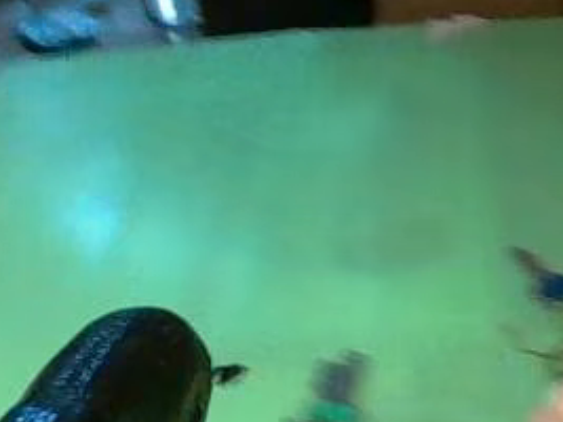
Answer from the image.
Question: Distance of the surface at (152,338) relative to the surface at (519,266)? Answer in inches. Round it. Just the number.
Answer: 11

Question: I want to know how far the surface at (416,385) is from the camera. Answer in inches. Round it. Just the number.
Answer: 12

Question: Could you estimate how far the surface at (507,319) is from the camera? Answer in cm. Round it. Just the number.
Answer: 33

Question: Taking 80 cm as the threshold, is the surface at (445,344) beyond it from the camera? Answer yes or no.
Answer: no

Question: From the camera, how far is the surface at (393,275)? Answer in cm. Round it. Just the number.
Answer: 37

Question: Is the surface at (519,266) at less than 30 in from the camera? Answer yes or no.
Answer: yes

